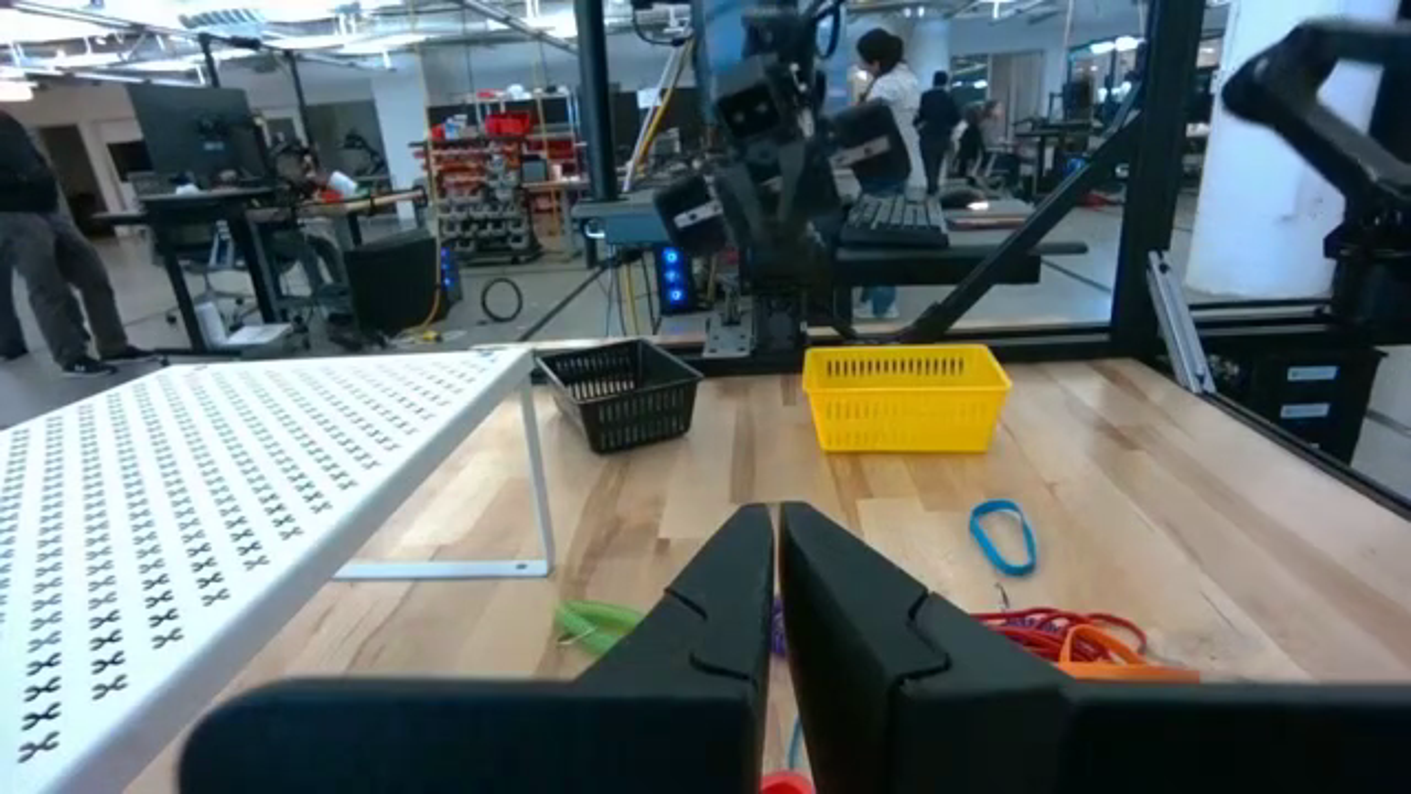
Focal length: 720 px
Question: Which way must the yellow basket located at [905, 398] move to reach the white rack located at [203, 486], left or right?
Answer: left

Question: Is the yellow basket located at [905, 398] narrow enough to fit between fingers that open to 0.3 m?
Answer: yep

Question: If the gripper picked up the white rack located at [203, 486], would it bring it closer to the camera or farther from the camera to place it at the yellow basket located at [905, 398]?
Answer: farther

